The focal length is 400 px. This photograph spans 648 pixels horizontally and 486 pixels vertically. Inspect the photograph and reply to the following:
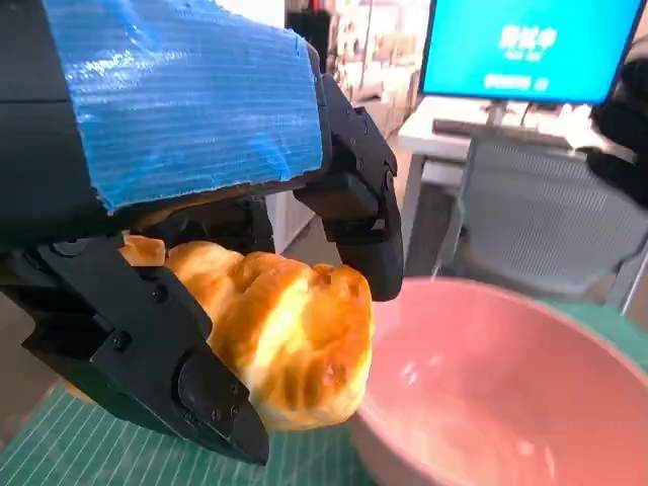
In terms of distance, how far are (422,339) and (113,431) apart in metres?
0.246

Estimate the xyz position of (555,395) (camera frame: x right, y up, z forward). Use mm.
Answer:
(172, -111, 290)

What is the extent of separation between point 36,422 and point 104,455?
2.43 inches

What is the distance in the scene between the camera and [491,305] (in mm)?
332

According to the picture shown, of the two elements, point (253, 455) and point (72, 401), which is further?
point (72, 401)

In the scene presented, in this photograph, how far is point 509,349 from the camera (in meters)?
0.322

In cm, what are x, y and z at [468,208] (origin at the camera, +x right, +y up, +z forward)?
(36.1, 9.3, 98.3)

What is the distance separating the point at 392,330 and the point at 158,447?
0.191m

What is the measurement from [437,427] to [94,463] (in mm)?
244

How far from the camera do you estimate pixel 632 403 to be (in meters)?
0.245

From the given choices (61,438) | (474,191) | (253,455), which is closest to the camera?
(253,455)

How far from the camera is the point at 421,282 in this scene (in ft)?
1.087

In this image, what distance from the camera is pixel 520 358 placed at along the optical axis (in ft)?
1.034

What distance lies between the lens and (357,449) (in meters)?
0.227

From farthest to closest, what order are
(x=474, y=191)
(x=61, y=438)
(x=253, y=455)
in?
1. (x=474, y=191)
2. (x=61, y=438)
3. (x=253, y=455)

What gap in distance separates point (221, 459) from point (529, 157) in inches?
35.29

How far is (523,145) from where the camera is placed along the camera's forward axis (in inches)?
35.34

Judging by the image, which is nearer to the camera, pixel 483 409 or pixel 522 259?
pixel 483 409

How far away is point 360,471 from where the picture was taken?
0.909ft

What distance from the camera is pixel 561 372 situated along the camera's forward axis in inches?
11.49

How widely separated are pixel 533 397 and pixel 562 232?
0.796 m

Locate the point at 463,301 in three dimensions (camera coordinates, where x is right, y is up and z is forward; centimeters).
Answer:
(11.9, -4.7, 33.7)
